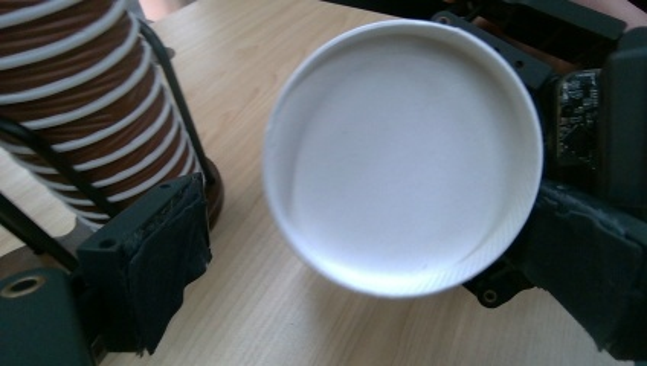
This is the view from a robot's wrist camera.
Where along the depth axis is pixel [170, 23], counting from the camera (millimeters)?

From the viewpoint of this photo, pixel [170, 23] is 484 millimeters away.

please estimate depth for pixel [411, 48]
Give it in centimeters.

Pixel [411, 48] appears at a camera distance of 8.1 centimeters.

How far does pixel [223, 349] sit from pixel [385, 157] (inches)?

The straight-line distance between pixel [385, 157] and pixel [223, 349] is 6.4 inches.

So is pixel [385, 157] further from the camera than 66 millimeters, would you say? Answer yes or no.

Yes

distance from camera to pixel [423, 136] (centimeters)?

The depth of pixel [423, 136] is 8.7 centimeters.

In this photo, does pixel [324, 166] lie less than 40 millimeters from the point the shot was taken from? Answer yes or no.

No

